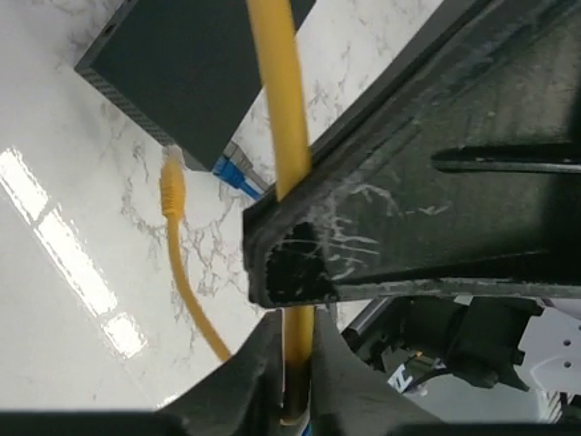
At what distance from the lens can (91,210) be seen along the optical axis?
328mm

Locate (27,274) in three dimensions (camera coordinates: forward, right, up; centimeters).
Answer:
(30.6, -15.5, -3.3)

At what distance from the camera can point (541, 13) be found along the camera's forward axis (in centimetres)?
7.8

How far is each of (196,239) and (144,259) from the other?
4.2 cm

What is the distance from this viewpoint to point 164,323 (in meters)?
0.372

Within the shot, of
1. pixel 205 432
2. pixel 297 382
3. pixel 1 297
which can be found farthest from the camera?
pixel 1 297

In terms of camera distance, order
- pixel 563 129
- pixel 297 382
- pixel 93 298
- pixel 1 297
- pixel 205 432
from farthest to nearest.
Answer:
pixel 93 298 > pixel 1 297 > pixel 297 382 > pixel 563 129 > pixel 205 432

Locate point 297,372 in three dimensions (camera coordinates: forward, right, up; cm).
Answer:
(11.2, 0.1, -3.4)

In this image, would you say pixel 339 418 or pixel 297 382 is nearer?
pixel 339 418

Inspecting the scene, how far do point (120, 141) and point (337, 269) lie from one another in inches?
11.02

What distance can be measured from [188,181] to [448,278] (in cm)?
30.1

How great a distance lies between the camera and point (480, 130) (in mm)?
86

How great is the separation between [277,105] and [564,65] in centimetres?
4.7

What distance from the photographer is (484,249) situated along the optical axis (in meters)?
0.095

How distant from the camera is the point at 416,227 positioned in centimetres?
9.0

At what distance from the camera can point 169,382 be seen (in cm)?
38.1

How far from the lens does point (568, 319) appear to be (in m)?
0.437

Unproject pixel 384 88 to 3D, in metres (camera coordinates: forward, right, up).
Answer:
(0.090, 0.016, 0.022)

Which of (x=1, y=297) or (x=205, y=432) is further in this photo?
(x=1, y=297)

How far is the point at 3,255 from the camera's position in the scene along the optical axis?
297 millimetres

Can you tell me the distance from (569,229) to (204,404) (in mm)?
75

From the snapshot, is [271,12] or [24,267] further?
[24,267]

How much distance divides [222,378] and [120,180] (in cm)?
26.9
